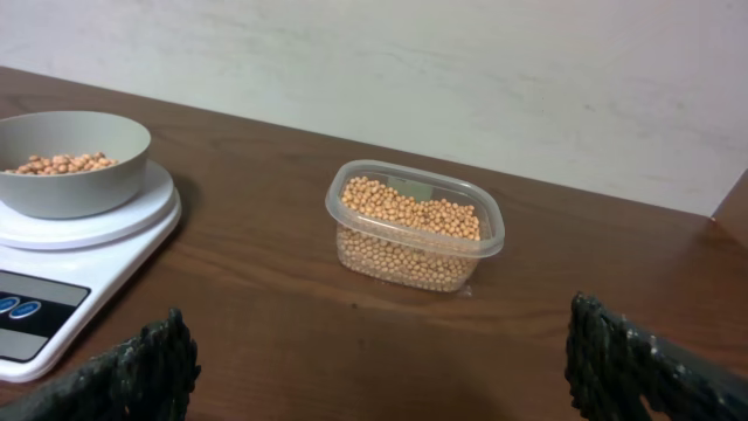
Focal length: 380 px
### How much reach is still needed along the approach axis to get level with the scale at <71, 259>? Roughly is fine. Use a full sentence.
In the gripper's forward direction, the gap from the tips to the scale at <71, 259> measures 7 in.

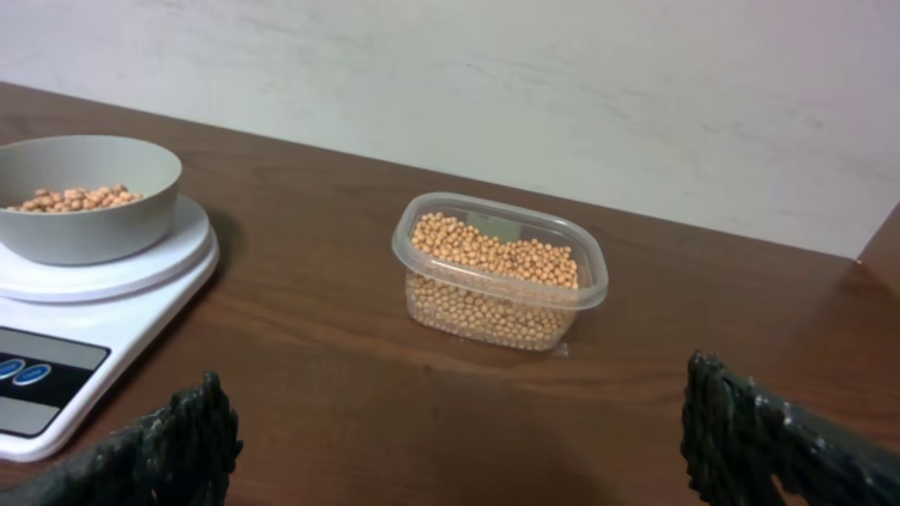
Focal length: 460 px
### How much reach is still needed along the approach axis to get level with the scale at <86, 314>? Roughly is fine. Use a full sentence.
In the gripper's forward direction, the gap from the tips to the scale at <86, 314> measures 6 in.

